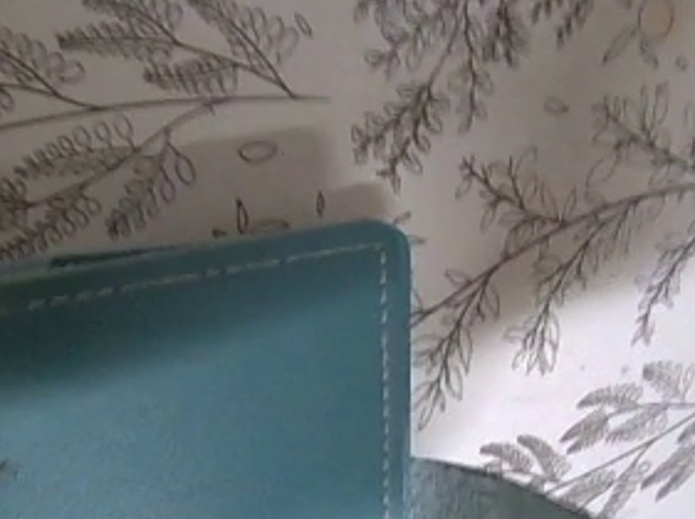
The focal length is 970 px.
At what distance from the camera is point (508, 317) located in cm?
18.7

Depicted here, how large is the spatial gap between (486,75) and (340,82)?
30mm

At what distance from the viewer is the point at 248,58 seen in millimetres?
147

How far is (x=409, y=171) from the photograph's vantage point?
0.549 ft

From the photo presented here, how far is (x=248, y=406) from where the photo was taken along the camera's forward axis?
132mm

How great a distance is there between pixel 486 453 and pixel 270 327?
0.244ft

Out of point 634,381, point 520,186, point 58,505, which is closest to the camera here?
point 58,505

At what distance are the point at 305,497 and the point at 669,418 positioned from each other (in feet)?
0.36

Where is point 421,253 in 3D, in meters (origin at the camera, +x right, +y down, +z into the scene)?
(0.012, -0.001, 0.172)

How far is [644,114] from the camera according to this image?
196mm

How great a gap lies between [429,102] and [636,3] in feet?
0.16

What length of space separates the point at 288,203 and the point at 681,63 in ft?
0.29

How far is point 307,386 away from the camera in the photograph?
137 mm

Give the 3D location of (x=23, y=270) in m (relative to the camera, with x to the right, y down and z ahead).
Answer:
(-0.042, 0.001, 0.122)

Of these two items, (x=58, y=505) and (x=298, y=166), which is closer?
(x=58, y=505)

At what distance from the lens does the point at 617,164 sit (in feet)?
0.64

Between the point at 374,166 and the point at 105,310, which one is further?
the point at 374,166

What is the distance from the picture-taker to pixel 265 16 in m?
0.15

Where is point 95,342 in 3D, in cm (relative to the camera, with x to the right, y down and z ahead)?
(-3.2, 1.0, 11.9)

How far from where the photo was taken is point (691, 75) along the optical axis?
0.661 feet

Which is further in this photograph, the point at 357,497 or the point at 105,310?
the point at 357,497

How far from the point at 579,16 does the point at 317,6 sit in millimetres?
55

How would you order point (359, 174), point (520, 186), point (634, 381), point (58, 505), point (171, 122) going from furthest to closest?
point (634, 381)
point (520, 186)
point (359, 174)
point (171, 122)
point (58, 505)
